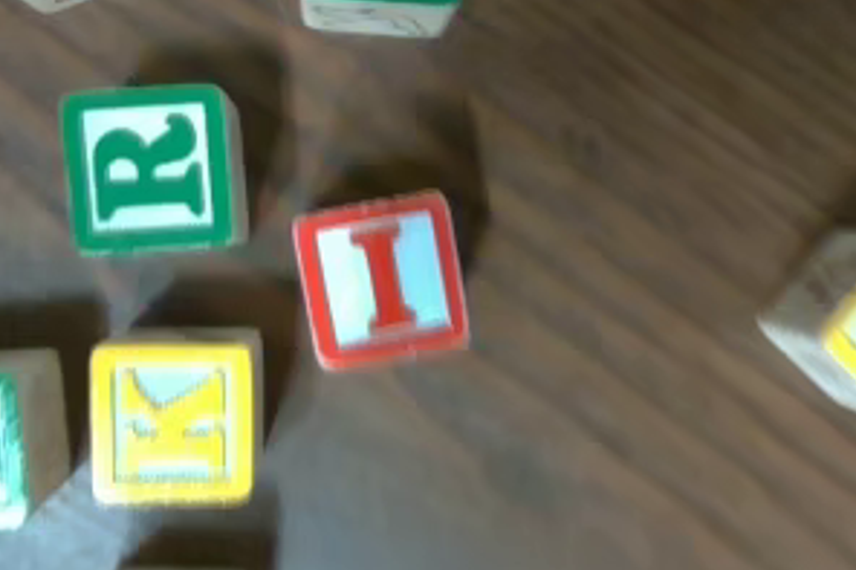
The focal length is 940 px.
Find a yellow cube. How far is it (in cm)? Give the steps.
Location: (174, 386)
Edge pixels: (91, 418), (258, 418)
Apparent size = 258 - 91 = 167 px
Actual size ≈ 3.1 cm
Distance = focal length * actual size / apparent size = 940 * 3.1 / 167 = 17.4 cm
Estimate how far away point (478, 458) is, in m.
0.216
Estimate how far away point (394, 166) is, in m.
0.207
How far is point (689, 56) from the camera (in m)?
0.211
